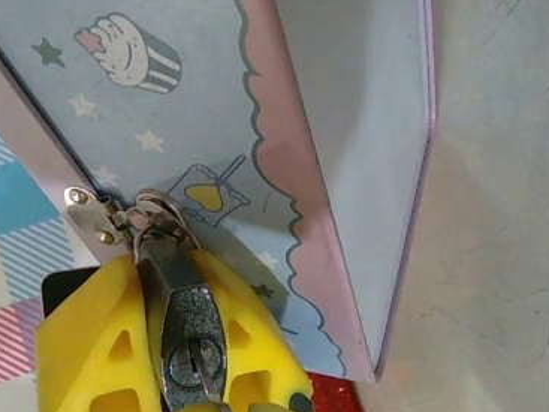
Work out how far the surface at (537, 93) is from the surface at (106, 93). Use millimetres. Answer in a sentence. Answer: A straight line from the surface at (537, 93) to the surface at (106, 93) would be 139 mm long.
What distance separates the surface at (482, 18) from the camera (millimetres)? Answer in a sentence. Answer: The range from the camera to the surface at (482, 18) is 203 mm.
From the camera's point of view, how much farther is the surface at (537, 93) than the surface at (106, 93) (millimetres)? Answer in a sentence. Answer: The difference in camera distance, the surface at (537, 93) minus the surface at (106, 93), is 81 mm.
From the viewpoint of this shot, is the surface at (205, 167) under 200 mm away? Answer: Yep.
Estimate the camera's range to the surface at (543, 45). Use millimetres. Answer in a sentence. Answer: Seen from the camera, the surface at (543, 45) lies at a depth of 179 mm.
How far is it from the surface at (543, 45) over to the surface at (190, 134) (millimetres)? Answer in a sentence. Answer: As the crow flies, the surface at (543, 45) to the surface at (190, 134) is 122 mm.
